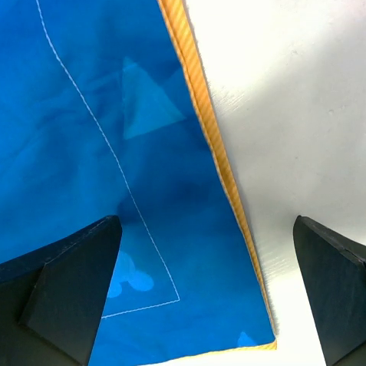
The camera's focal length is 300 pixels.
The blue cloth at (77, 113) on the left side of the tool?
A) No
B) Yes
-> B)
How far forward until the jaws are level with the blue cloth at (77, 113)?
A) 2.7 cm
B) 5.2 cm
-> A)
